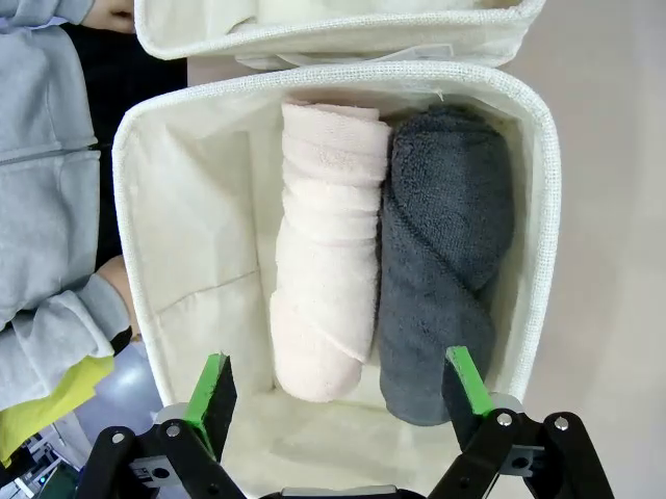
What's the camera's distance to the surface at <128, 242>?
Close to 0.197 m.
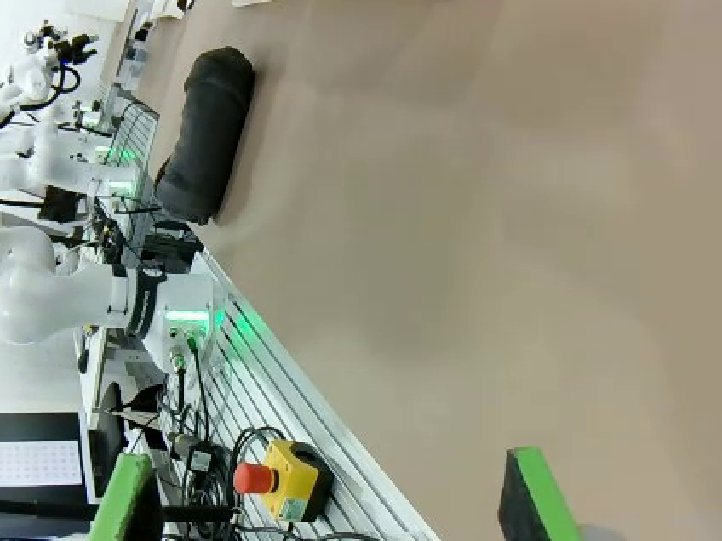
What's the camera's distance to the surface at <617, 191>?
Close to 0.273 m.
